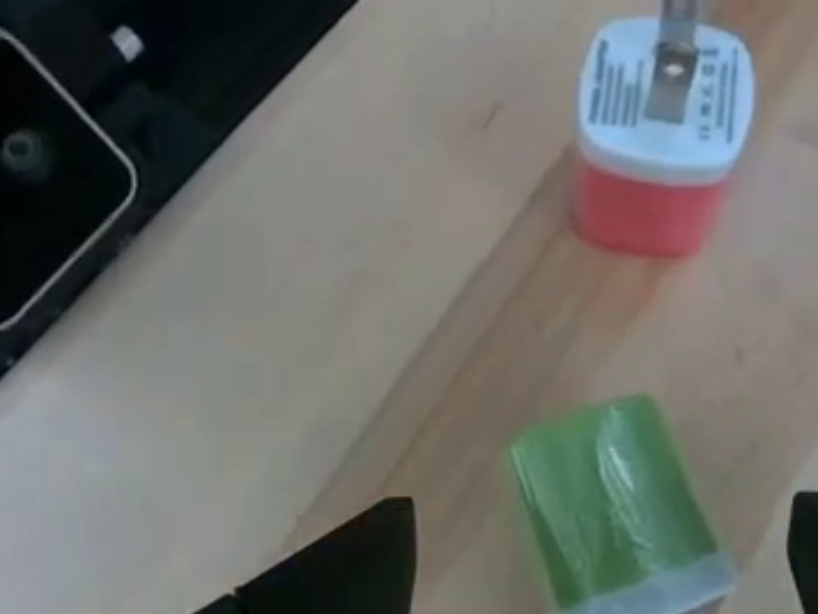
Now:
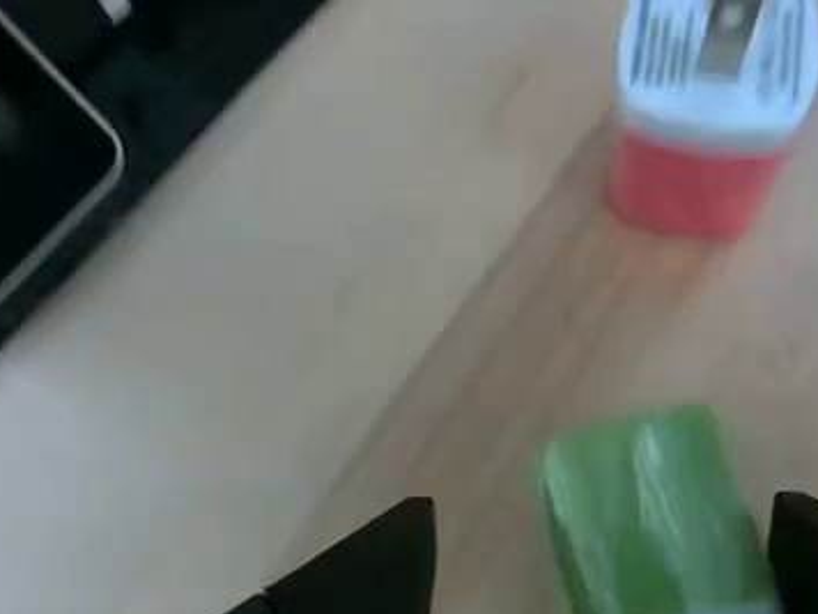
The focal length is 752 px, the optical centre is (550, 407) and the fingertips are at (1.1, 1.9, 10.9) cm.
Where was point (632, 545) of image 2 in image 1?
[598, 520]
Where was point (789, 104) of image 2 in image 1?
[726, 142]
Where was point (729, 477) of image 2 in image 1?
[675, 457]
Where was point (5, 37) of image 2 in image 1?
[40, 82]
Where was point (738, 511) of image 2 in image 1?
[687, 487]
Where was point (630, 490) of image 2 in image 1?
[594, 474]
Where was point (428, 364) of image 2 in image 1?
[414, 367]
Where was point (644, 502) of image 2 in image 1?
[606, 483]
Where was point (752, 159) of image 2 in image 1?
[697, 189]
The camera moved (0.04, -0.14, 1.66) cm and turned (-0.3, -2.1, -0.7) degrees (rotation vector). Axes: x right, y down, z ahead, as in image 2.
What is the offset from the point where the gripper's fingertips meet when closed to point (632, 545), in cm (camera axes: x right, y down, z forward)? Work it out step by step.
Same point in image 1: (598, 520)
Lens distortion: small
With the camera's turn undone = (598, 520) rotated by (0.3, 2.1, 0.7) degrees = (624, 517)
Parallax in y = 517 - 545 = -28 px
Pixels from centre = 517 - 407 = 110 px
Depth = (focal length * move down - pixels from centre * move ahead) / parallax = (752 * (-0.14) - 110 * 1.66) / (-28) = (-105.28 - 182.6) / (-28) = -287.88 / (-28) = 10.3 cm
Right of the camera = (x - centre x) * depth / focal length = (632 - 550) * 10.3 / 752 = 1.1 cm
Down from the camera = (y - centre y) * depth / focal length = (545 - 407) * 10.3 / 752 = 1.9 cm
From the fingertips = (right, down, depth) - fingertips = (1.1, 1.9, 10.3) - (1.1, 1.9, 10.9) = (0.0, 0.0, -0.6) cm
Between the fingers? yes
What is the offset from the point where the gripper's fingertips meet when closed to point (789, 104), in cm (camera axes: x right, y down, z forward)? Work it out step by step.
Same point in image 1: (726, 142)
Lens distortion: small
With the camera's turn undone = (726, 142) rotated by (0.3, 2.1, 0.7) degrees = (759, 137)
Parallax in y = 137 - 104 = 33 px
Pixels from centre = 137 - 407 = -270 px
Depth = (focal length * move down - pixels from centre * move ahead) / parallax = (752 * (-0.14) - (-270) * 1.66) / 33 = (-105.28 - (-448.2)) / 33 = 342.92 / 33 = 10.4 cm
Right of the camera = (x - centre x) * depth / focal length = (789 - 550) * 10.4 / 752 = 3.3 cm
Down from the camera = (y - centre y) * depth / focal length = (104 - 407) * 10.4 / 752 = -4.2 cm
From the fingertips = (right, down, depth) - fingertips = (3.3, -4.2, 10.4) - (1.1, 1.9, 10.9) = (2.2, -6.1, -0.5) cm
Between the fingers? no
